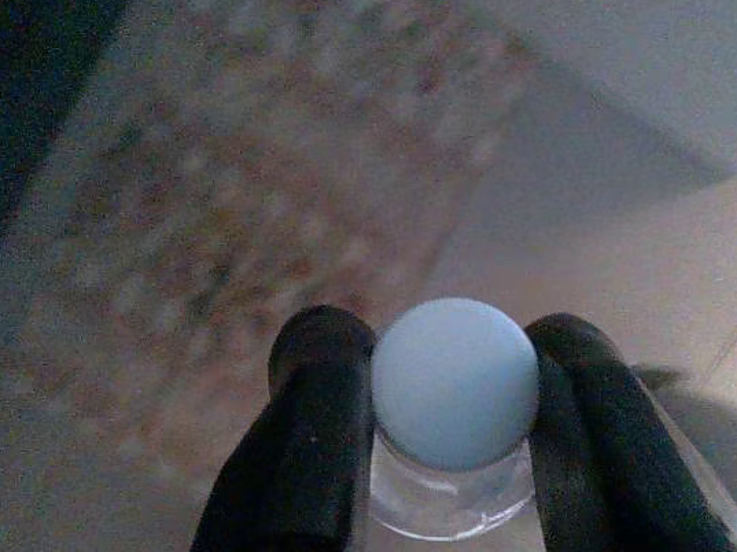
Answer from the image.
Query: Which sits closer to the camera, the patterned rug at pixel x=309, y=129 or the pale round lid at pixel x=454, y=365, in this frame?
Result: the pale round lid
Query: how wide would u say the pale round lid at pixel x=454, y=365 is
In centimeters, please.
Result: 2.6 cm
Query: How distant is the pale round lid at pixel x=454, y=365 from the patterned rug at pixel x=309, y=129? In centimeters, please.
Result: 63.0 cm
